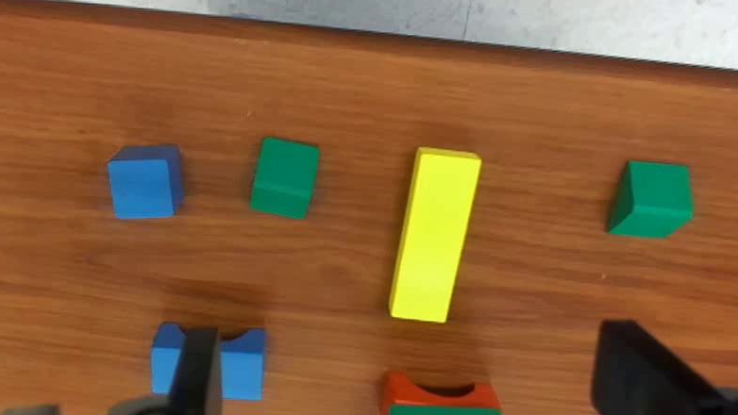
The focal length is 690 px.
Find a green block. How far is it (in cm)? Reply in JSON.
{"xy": [652, 208], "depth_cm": 33.4}
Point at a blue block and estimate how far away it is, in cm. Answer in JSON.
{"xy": [144, 166], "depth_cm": 33.0}
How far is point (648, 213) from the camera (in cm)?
33.5
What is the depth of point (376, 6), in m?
1.035
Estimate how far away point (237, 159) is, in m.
0.359
